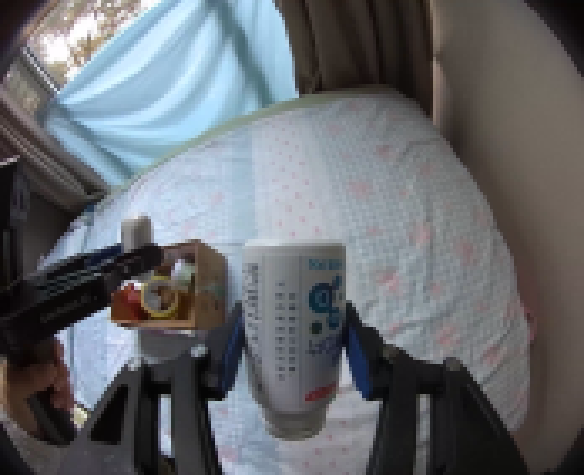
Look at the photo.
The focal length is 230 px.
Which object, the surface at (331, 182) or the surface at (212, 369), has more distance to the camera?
surface at (331, 182)

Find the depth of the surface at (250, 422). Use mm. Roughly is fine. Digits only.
318

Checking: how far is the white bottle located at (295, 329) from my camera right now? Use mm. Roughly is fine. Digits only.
79

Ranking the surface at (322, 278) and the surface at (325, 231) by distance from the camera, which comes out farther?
surface at (325, 231)

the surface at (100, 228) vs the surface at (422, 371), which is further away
surface at (100, 228)

